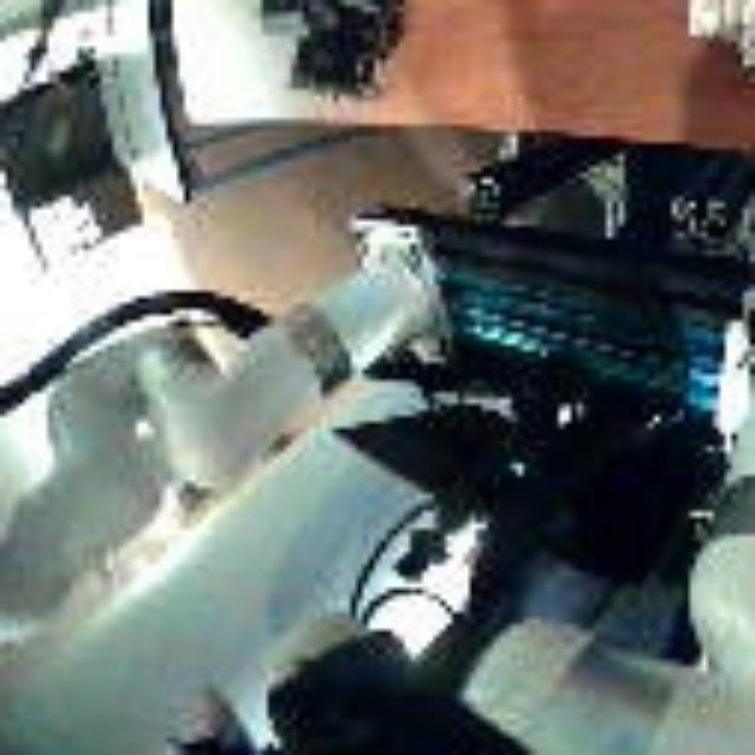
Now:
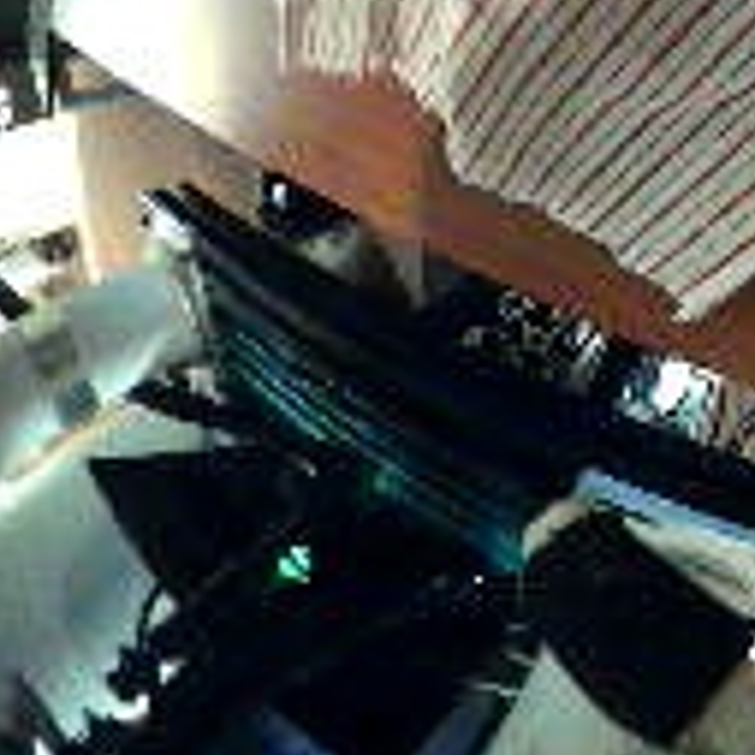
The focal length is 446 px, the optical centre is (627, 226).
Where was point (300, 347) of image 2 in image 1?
[532, 278]
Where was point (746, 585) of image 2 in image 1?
out of view
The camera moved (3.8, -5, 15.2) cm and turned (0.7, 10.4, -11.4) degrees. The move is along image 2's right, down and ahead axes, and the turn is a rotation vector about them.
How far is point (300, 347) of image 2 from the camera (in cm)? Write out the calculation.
Match in image 1: (532, 278)
Lens distortion: too large to triangulate
Estimated depth: about 24.3 cm
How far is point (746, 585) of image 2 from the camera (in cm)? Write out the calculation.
Match in image 1: out of view, so can't triangulate
Estimated depth: about 17.2 cm
